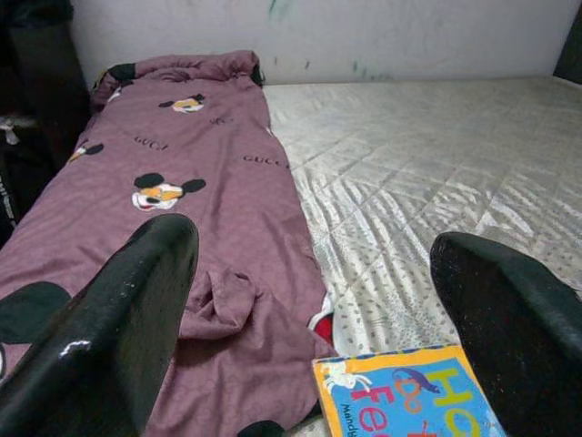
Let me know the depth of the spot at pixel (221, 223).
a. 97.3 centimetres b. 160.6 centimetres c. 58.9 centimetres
c

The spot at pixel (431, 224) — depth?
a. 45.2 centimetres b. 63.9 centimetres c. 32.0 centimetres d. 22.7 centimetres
b

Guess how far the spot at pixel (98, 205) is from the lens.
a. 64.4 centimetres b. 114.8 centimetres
a

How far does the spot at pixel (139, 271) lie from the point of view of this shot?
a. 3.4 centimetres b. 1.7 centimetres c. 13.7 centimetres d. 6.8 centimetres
d

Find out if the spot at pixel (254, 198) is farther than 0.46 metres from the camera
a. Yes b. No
a

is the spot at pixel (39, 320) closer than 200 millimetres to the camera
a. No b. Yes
a

